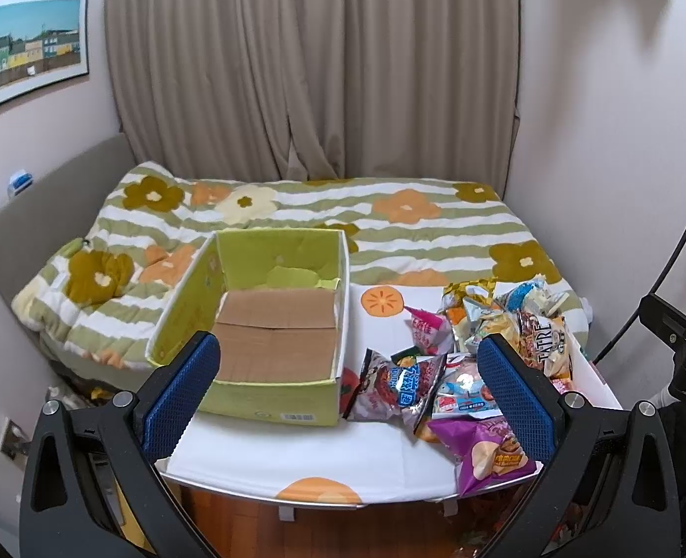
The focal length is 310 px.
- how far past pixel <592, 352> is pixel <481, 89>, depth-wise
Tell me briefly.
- The camera's distance to pixel <481, 89> is greater than its distance to pixel <592, 352> by 15 inches.
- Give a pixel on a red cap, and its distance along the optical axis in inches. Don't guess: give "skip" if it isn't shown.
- skip
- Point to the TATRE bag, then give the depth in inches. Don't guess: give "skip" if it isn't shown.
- <543, 346>, 15 inches
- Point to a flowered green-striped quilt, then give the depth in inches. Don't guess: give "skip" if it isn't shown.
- <400, 228>, 44 inches
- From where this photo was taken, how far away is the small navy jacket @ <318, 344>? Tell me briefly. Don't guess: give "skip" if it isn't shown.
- skip
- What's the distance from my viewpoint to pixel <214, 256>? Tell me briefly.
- In this image, the depth of pixel <214, 256> is roughly 21 inches.
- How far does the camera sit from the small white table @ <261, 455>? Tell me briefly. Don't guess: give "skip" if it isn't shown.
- Measured from the camera, the small white table @ <261, 455> is 14 inches away.
